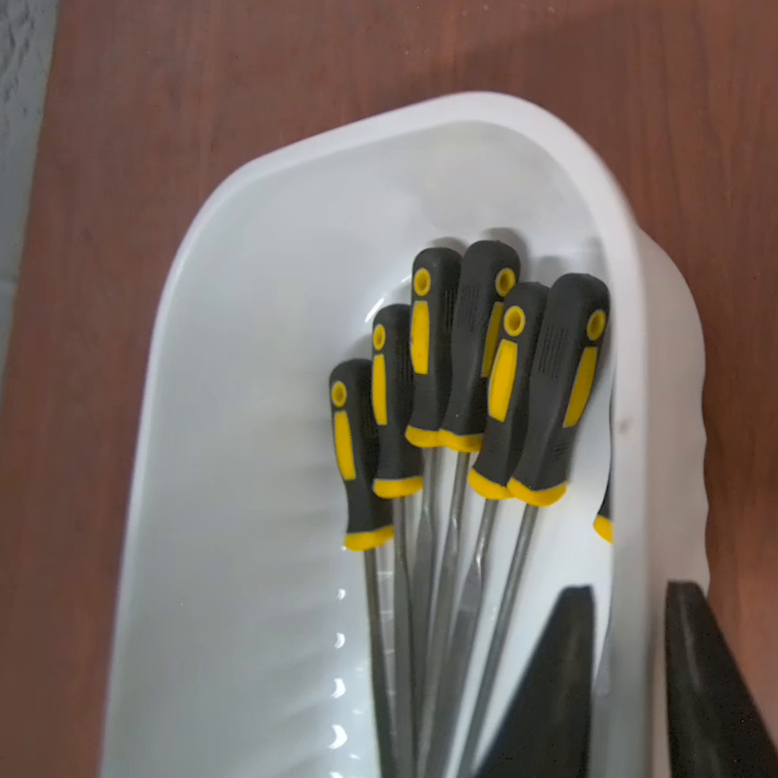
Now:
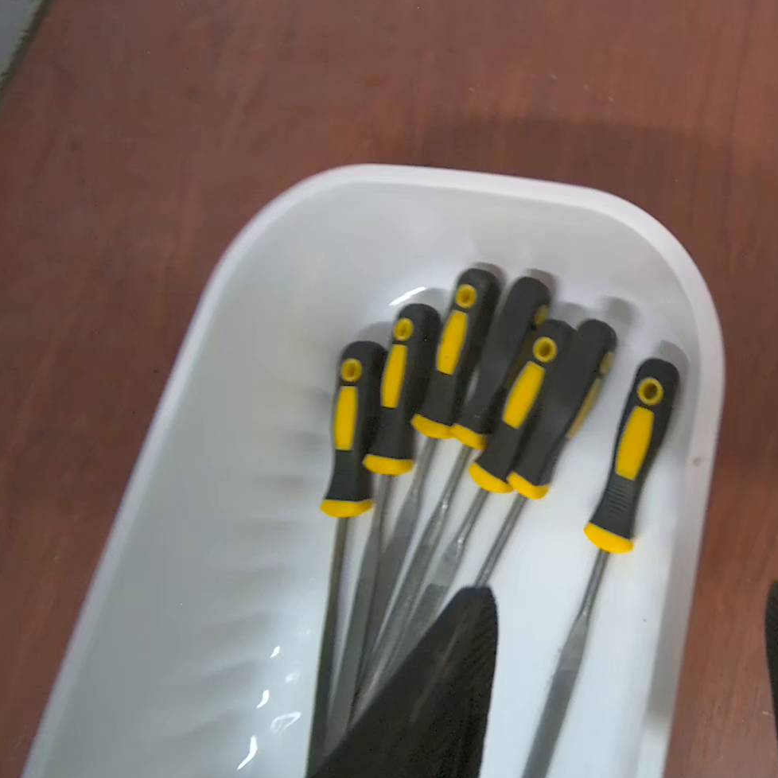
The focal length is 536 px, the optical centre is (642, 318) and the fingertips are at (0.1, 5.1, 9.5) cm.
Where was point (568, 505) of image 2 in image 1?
[581, 502]
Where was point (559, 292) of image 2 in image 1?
[528, 248]
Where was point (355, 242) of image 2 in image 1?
[304, 251]
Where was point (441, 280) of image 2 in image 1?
[406, 270]
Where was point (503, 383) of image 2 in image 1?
[479, 370]
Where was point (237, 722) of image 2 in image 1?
[307, 774]
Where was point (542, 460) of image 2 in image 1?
[542, 456]
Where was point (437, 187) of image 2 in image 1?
[327, 156]
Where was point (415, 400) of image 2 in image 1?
[404, 410]
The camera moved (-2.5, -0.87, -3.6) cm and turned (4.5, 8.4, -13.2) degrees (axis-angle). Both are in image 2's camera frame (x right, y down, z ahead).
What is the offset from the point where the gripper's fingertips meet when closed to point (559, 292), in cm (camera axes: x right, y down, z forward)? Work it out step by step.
Same point in image 1: (528, 248)
Lens distortion: small
Corrected for the turn = (528, 248) rotated by (-4.5, -8.4, 13.2) degrees = (460, 254)
Disparity in x = 460 - 559 = -99 px
Pixels from centre = 460 - 642 = -182 px
Depth = (focal length · move right - pixels from centre · move ahead) / disparity = (536 · (-2.5) - (-182) · (-3.6)) / (-99) = (-1340 - 655.2) / (-99) = -1995.2 / (-99) = 20.2 cm
Right of the camera = (x - centre x) · depth / focal length = (559 - 642) · 20.2 / 536 = -3.1 cm
Down from the camera = (y - centre y) · depth / focal length = (292 - 318) · 20.2 / 536 = -1.0 cm
Offset = (right, down, depth) - fingertips = (-3.1, -1.0, 20.2) - (0.1, 5.1, 9.5) = (-3.2, -6.1, 10.7) cm
Is that point where the fingertips would close? no
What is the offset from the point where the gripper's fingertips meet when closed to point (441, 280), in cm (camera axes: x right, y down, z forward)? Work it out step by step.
Same point in image 1: (406, 270)
Lens distortion: small
Corrected for the turn = (406, 270) rotated by (-4.5, -8.4, 13.2) degrees = (322, 244)
Disparity in x = 322 - 441 = -119 px
Pixels from centre = 322 - 642 = -320 px
Depth = (focal length · move right - pixels from centre · move ahead) / disparity = (536 · (-2.5) - (-320) · (-3.6)) / (-119) = (-1340 - 1152) / (-119) = -2492 / (-119) = 20.9 cm
Right of the camera = (x - centre x) · depth / focal length = (441 - 642) · 20.9 / 536 = -7.8 cm
Down from the camera = (y - centre y) · depth / focal length = (280 - 318) · 20.9 / 536 = -1.5 cm
Offset = (right, down, depth) - fingertips = (-7.8, -1.5, 20.9) - (0.1, 5.1, 9.5) = (-7.9, -6.6, 11.4) cm
Is that point where the fingertips would close? no
